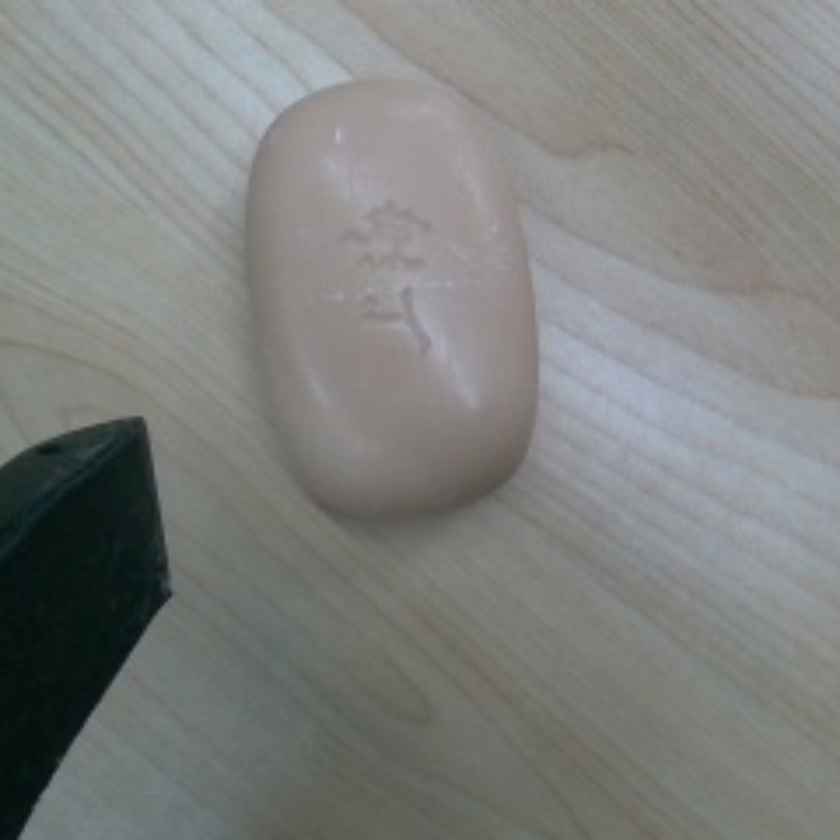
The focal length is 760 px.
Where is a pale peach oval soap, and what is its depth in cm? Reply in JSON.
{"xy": [390, 299], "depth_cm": 14.8}
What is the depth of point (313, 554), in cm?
16.8
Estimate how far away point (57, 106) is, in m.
0.169
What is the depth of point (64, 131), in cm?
16.9
